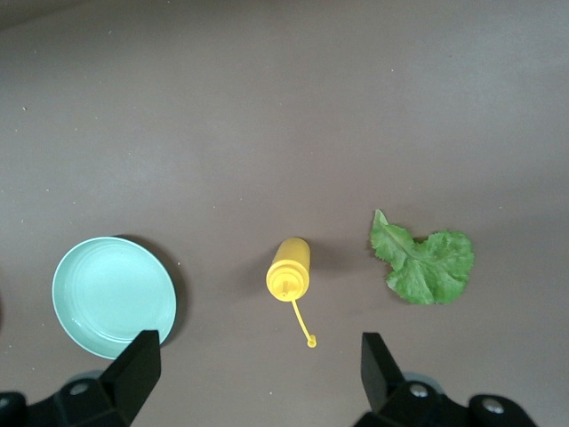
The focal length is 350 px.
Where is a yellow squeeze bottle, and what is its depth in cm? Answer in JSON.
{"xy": [289, 271], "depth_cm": 36.8}
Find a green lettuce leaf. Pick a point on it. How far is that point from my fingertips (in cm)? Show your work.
Where the fingertips would meet: at (264, 340), depth: about 16.4 cm
Green lettuce leaf: at (431, 269), depth: about 49.3 cm
Forward = object depth - fingertip depth = 49.3 - 16.4 = 32.9 cm
Right of the fingertips: about 21.9 cm
Down from the fingertips: about 1.8 cm
Straight-line distance = sqrt(forward^2 + right^2 + down^2) = sqrt(32.9^2 + 21.9^2 + 1.8^2) = 39.6 cm
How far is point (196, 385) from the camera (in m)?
0.564
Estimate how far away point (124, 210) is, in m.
0.530
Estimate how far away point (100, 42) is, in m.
0.497
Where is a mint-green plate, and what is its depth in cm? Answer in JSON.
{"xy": [113, 293], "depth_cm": 54.5}
